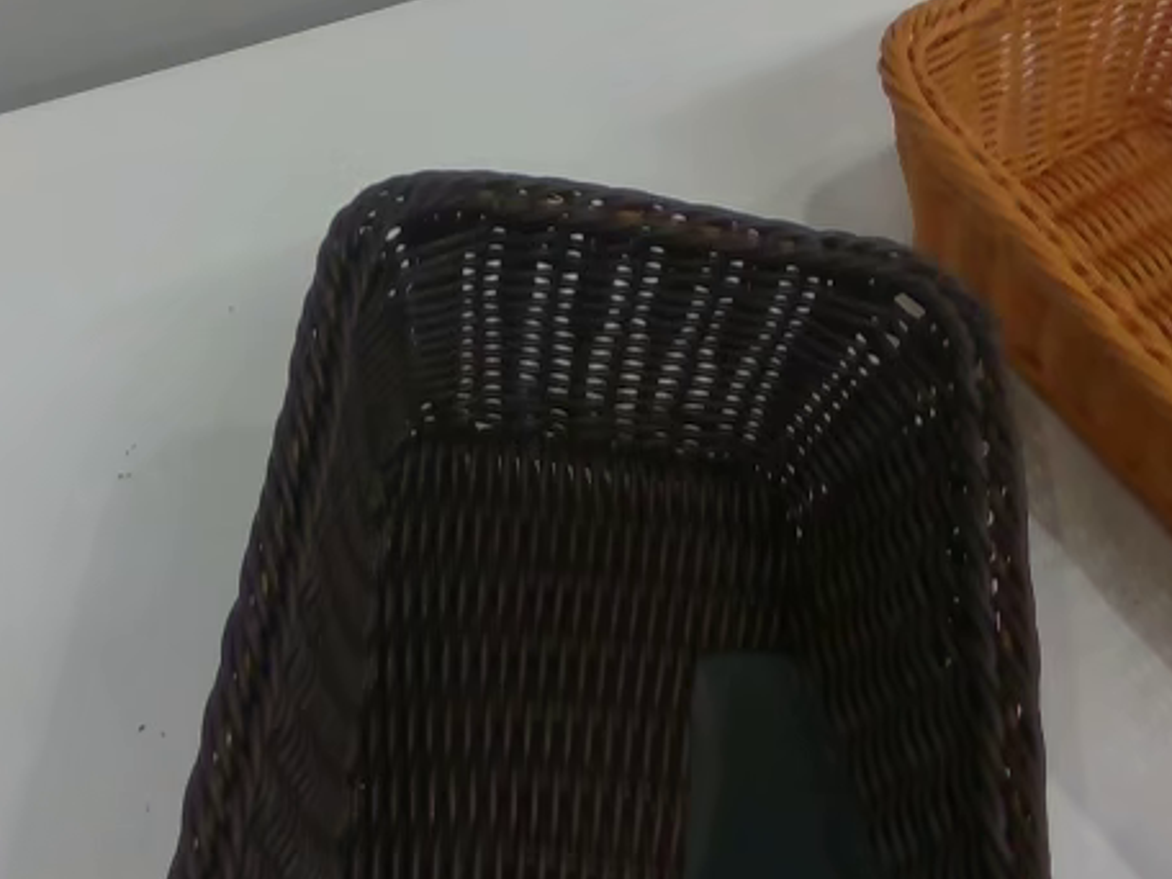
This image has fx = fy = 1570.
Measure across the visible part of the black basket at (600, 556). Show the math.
True size ≈ 20.8 cm
Edge pixels: (240, 594), (1031, 594)
Size in the image = 1031 - 240 = 791 px
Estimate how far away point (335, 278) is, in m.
0.46
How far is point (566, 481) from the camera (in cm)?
53.2
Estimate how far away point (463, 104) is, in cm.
65.5
